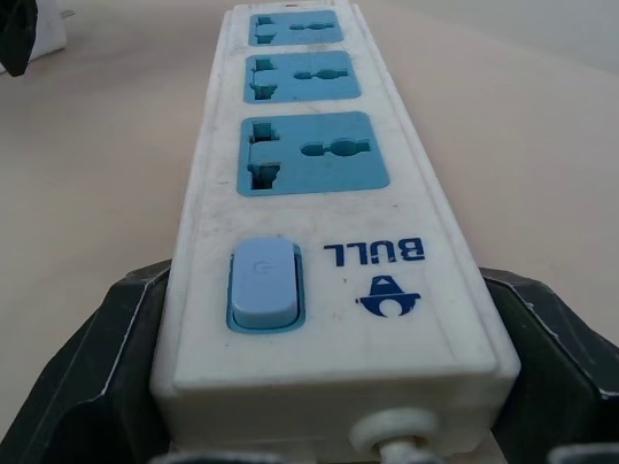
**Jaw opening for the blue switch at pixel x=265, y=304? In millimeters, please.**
~11 mm

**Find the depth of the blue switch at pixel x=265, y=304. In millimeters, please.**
~69 mm

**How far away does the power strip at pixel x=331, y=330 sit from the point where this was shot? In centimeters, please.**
~6.9 cm

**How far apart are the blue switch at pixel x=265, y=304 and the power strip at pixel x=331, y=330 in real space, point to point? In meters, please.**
~0.011 m

